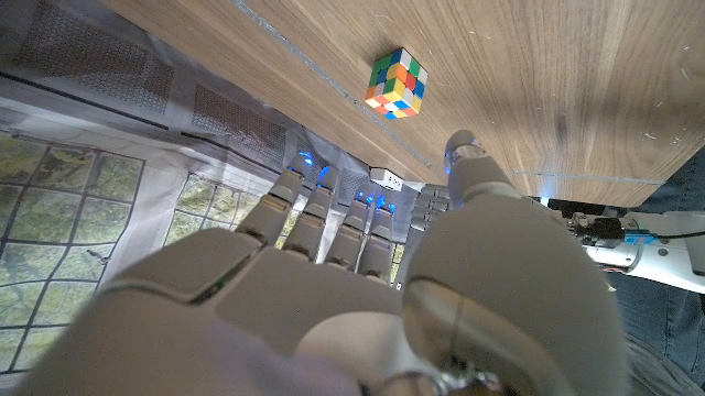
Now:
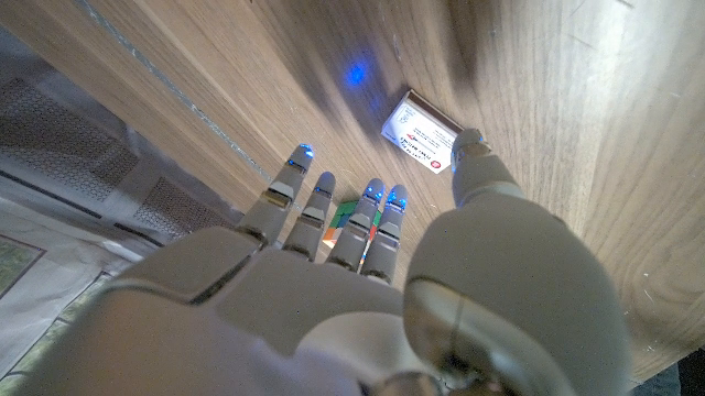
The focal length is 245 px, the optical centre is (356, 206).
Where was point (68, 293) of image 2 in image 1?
[174, 190]
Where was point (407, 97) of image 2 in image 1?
out of view
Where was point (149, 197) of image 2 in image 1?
[196, 104]
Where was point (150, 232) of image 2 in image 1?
[209, 136]
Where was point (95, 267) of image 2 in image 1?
[183, 169]
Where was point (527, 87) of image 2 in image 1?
out of view
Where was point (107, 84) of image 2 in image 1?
out of view
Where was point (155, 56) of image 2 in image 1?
out of view
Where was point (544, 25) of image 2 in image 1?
out of view
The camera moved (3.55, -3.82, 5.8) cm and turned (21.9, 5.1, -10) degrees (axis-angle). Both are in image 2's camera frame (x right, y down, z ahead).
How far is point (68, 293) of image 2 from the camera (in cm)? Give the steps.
Match in image 1: (174, 190)
Lens distortion: small, but non-square pixels can throw off triangulation
Depth ≈ 35.0 cm
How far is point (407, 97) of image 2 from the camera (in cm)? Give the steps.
Match in image 1: out of view, so can't triangulate
Depth ≈ 15.7 cm
